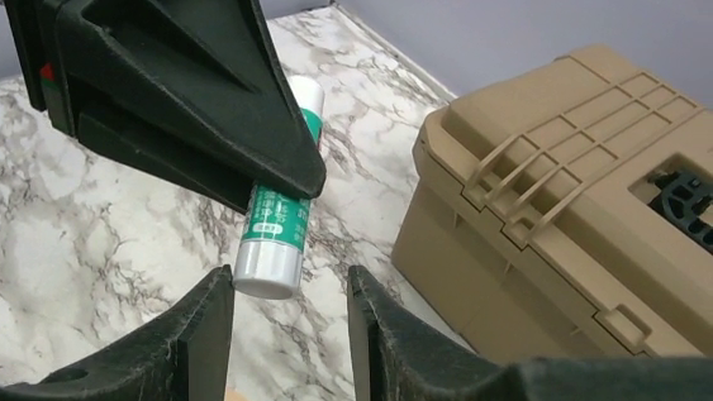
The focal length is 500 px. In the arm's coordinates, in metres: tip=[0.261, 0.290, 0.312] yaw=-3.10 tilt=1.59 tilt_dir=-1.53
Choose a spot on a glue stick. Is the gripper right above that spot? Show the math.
Glue stick: at (275, 229)
Spot straight below the gripper: (292, 278)
Offset right in the picture ~ -0.007 m
Offset up in the picture ~ 0.008 m
Picture right, in the arm's axes = (cos(yaw), sin(yaw)) = (cos(-3.10), sin(-3.10)) = (-0.999, -0.042)
Picture up, in the arm's axes = (-sin(yaw), cos(yaw)) = (0.042, -0.999)
Move = offset right * picture right + offset up * picture up = -0.007 * (-0.999, -0.042) + 0.008 * (0.042, -0.999) = (0.007, -0.008) m
Goal = tip + move = (0.261, 0.290) + (0.007, -0.008) = (0.268, 0.282) m
Distance to move = sqrt(0.007**2 + (-0.008)**2) = 0.011 m
Lined up (within 0.02 m)? 0.011 < 0.02, so yes
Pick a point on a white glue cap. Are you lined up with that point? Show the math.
White glue cap: at (270, 266)
Spot straight below the gripper: (292, 278)
Offset right in the picture ~ -0.008 m
Offset up in the picture ~ -0.003 m
Picture right, in the arm's axes = (cos(yaw), sin(yaw)) = (cos(-3.10), sin(-3.10)) = (-0.999, -0.042)
Picture up, in the arm's axes = (-sin(yaw), cos(yaw)) = (0.042, -0.999)
Move = offset right * picture right + offset up * picture up = -0.008 * (-0.999, -0.042) + (-0.003) * (0.042, -0.999) = (0.008, 0.003) m
Goal = tip + move = (0.261, 0.290) + (0.008, 0.003) = (0.269, 0.293) m
Distance to move = sqrt(0.008**2 + 0.003**2) = 0.009 m
Lined up (within 0.02 m)? 0.009 < 0.02, so yes
